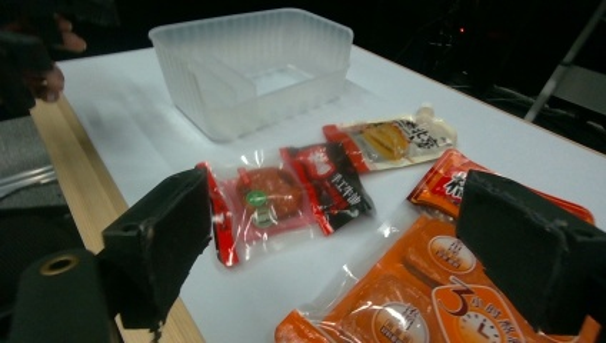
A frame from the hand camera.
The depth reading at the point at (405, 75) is 55.0 cm.
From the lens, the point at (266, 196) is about 27.0 cm away.
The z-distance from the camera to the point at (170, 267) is 7.0 cm.
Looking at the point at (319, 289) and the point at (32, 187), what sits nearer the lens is the point at (319, 289).
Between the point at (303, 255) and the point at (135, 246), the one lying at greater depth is the point at (303, 255).
